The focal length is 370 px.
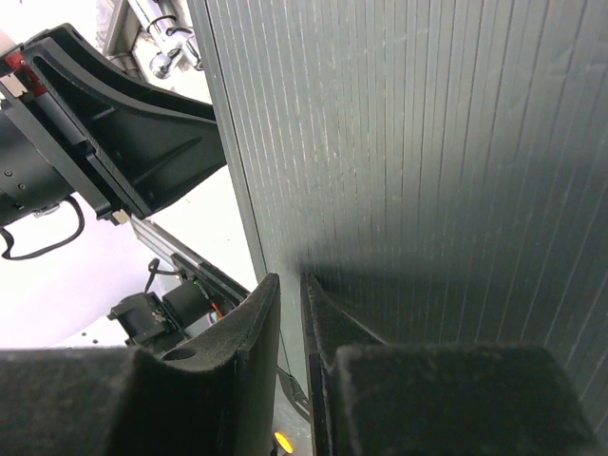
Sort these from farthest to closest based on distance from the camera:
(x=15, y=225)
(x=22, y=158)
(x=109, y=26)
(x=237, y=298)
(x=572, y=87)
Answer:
(x=15, y=225)
(x=237, y=298)
(x=109, y=26)
(x=22, y=158)
(x=572, y=87)

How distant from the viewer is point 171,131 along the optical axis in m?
0.209

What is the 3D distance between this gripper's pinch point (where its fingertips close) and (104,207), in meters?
0.122

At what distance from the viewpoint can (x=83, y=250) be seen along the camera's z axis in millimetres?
734

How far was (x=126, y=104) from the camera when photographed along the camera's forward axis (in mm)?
189

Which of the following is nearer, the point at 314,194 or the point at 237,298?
the point at 314,194

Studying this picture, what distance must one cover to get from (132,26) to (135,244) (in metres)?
0.566

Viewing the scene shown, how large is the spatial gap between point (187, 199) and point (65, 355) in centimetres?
44.6

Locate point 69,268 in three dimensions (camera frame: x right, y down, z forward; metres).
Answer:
(-0.469, 0.074, 0.728)

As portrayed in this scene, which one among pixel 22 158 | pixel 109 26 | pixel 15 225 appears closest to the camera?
pixel 22 158

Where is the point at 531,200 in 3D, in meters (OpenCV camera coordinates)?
(0.044, -0.006, 0.073)

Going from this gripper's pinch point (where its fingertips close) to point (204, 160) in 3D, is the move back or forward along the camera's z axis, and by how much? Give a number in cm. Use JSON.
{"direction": "forward", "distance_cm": 7.5}

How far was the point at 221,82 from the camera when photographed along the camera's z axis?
134 millimetres

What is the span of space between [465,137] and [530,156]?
1.3 cm

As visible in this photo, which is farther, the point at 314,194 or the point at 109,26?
the point at 109,26

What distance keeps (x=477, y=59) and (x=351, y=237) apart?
6.1cm

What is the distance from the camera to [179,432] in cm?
4.7

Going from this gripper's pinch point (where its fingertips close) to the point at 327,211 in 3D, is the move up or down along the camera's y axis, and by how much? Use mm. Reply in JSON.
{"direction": "up", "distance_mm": 26}

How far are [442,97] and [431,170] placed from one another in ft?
0.055

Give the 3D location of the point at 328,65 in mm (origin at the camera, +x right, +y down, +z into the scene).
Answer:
(5, -43, 95)

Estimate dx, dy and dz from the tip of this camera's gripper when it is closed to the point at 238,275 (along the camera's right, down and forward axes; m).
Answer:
(-0.079, 0.035, 0.314)

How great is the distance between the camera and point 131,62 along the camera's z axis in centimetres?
36.5

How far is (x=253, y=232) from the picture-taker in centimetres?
16.6

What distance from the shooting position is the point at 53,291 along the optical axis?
2.365ft

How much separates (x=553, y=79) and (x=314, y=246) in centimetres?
8.8

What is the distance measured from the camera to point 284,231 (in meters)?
0.146

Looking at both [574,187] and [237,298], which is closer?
[574,187]
